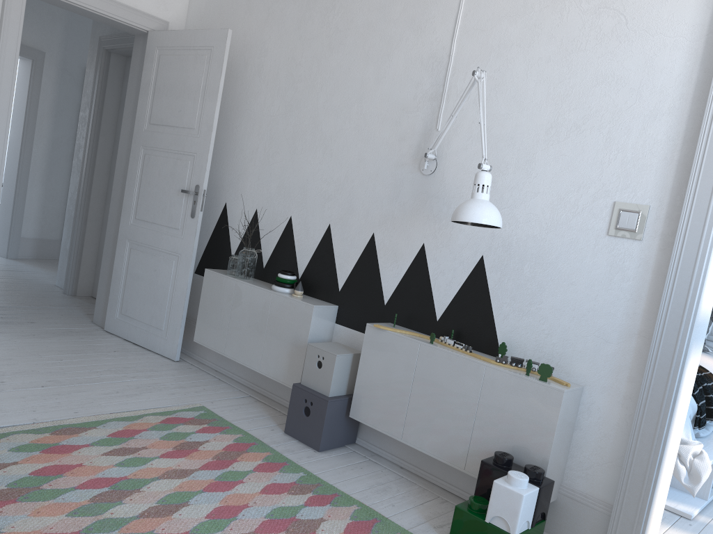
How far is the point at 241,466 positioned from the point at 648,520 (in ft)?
5.07

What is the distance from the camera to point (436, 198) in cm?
286

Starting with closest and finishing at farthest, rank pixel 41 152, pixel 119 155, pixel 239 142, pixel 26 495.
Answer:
1. pixel 26 495
2. pixel 239 142
3. pixel 119 155
4. pixel 41 152

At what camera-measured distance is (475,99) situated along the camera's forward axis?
2744mm

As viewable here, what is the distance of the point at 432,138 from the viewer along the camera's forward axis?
9.48 feet

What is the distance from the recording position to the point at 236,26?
395 centimetres

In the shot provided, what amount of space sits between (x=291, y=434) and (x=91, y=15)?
9.73 ft

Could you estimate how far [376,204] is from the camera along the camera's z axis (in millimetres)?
3095

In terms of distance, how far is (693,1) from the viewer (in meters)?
2.18

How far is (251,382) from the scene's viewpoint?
3.62m

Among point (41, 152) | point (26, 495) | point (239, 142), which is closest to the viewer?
point (26, 495)

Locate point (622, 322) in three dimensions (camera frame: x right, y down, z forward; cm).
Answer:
(98, 19, 227)

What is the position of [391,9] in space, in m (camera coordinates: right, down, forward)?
(0.18, -1.32, 3.10)

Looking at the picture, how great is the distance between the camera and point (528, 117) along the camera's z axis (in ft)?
8.44

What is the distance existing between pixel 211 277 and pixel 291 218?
2.06 feet

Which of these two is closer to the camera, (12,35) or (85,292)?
(12,35)

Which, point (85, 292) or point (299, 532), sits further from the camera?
point (85, 292)

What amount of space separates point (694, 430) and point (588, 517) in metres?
1.35

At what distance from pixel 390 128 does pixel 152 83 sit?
1911mm

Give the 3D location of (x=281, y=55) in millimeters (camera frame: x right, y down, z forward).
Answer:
(-442, -1281, 3643)

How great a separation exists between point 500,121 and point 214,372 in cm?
225

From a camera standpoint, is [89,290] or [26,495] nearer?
[26,495]

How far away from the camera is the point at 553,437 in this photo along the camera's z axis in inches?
88.5
